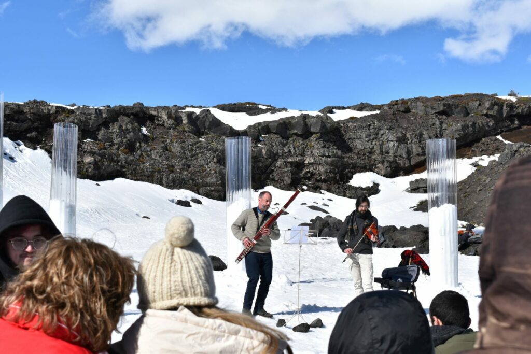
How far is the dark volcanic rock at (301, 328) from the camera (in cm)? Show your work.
Opposite edges: (292, 328), (310, 327)
Real size ≈ 22.7 cm
Size in the image = √((310 − 292)² + (328 − 327)²) = 18 px
Focal length ≈ 520 px
Distance = focal length × real size ÷ size in the image = 520 × 22.7 ÷ 18 = 655.8 cm
